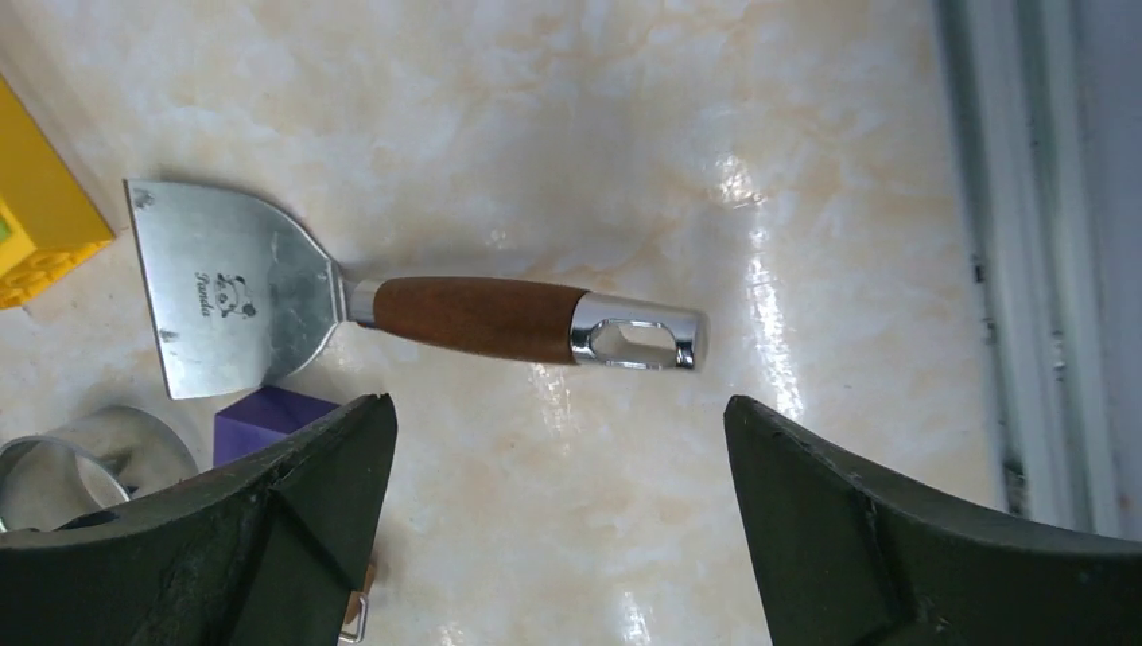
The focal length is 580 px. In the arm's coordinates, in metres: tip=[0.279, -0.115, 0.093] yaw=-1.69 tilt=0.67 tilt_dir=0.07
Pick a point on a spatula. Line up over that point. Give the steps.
Spatula: pixel (251, 296)
Spot straight below the gripper: (570, 375)
Offset right in the picture ≈ -0.142 m
Offset up in the picture ≈ 0.011 m
Picture right, in the arm's axes = (cos(yaw), sin(yaw)) = (cos(-1.69), sin(-1.69)) = (-0.119, -0.993)
Picture up, in the arm's axes = (-sin(yaw), cos(yaw)) = (0.993, -0.119)
Move = offset right × picture right + offset up × picture up = -0.142 × (-0.119, -0.993) + 0.011 × (0.993, -0.119) = (0.028, 0.140) m
Goal = tip + move = (0.279, -0.115) + (0.028, 0.140) = (0.307, 0.025) m
Length of the move = √(0.028² + 0.140²) = 0.143 m
Lined up before moving (within 0.02 m)? 0.143 ≥ 0.02, so no
